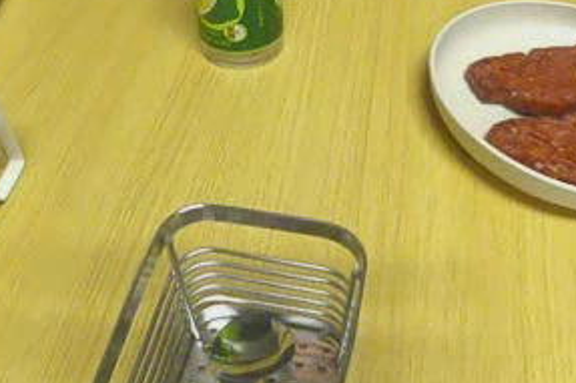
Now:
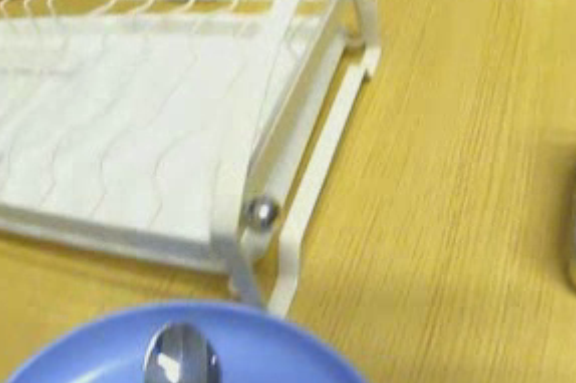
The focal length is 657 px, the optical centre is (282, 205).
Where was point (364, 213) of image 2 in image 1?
out of view
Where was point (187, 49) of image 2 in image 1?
out of view
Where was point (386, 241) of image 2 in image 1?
out of view
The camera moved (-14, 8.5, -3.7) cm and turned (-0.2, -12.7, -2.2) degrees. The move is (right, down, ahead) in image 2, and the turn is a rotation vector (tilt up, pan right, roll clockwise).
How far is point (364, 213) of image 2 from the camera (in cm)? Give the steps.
Same point in image 1: out of view, so can't triangulate
Depth ≈ 35.4 cm
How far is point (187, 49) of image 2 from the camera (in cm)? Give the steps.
Same point in image 1: out of view, so can't triangulate
Depth ≈ 46.5 cm
